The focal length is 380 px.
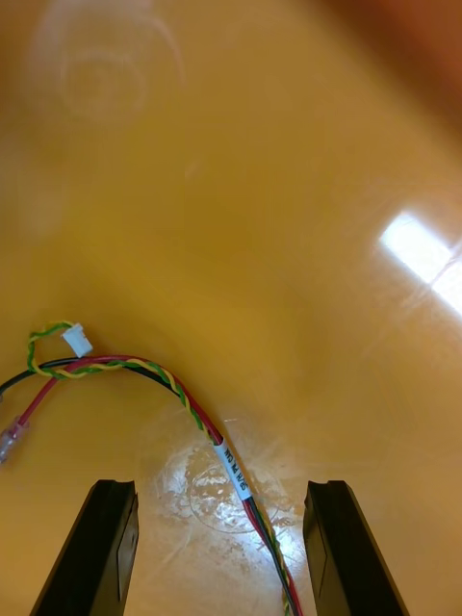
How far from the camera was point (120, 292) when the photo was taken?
0.11 m

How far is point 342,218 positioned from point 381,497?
97 mm

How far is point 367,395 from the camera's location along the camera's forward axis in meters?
0.12

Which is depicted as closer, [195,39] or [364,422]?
[195,39]

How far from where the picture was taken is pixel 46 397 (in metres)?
0.12

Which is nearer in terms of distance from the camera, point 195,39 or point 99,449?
point 195,39

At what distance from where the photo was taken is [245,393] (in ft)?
0.39

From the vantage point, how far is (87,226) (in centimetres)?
10.2

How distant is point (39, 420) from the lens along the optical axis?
4.76 inches

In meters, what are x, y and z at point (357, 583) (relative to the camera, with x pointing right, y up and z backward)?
(0.026, -0.053, -0.072)

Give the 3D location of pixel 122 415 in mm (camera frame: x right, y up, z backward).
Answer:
(-32, -34, -120)

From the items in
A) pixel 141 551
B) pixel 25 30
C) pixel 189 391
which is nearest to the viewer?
pixel 25 30

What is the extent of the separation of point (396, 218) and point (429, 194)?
0.034 feet

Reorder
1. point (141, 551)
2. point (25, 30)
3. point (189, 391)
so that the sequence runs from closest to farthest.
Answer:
point (25, 30), point (189, 391), point (141, 551)

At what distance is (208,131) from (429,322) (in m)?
0.08

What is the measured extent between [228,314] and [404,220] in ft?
0.18

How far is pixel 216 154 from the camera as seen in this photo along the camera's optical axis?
3.82 inches

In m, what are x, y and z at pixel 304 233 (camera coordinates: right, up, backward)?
(0.022, 0.020, -0.103)

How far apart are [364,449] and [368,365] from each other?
3.1 cm

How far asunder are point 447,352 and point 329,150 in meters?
0.07

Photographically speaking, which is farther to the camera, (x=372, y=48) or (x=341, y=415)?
(x=341, y=415)

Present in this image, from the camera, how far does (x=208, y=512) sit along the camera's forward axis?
0.13m

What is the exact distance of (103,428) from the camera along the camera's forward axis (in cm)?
12.2
